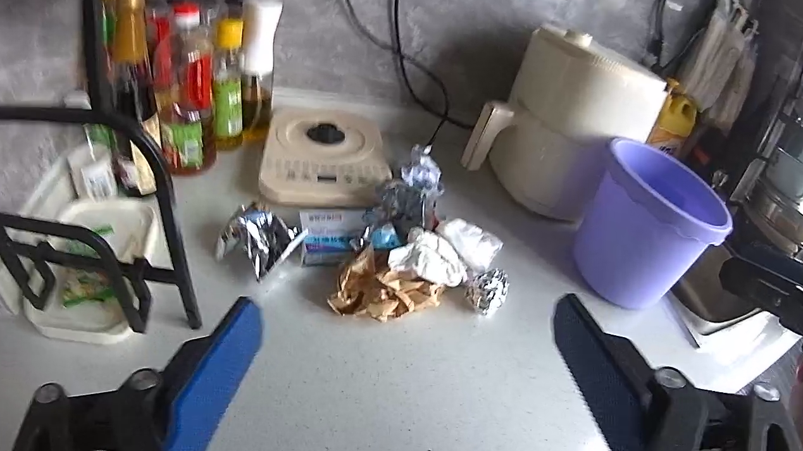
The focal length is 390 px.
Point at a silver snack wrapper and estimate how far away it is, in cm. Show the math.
Location: (488, 291)
Opposite edges: (471, 305), (507, 276)
Size in pixels = sqrt((507 - 471)^2 + (305 - 276)^2) = 46 px
True size: about 4.7 cm
Depth = focal length * true size / size in pixels = 390 * 4.7 / 46 = 39.8 cm
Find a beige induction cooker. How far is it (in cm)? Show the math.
Location: (323, 157)
Opposite edges: (263, 155), (385, 160)
Size in pixels = sqrt((385 - 263)^2 + (160 - 155)^2) = 122 px
True size: about 16.8 cm
Depth = focal length * true size / size in pixels = 390 * 16.8 / 122 = 53.7 cm
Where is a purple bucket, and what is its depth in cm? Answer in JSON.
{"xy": [653, 217], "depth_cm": 35.3}
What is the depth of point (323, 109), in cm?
62.3
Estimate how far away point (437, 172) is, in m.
0.512
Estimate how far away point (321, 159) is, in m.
0.509
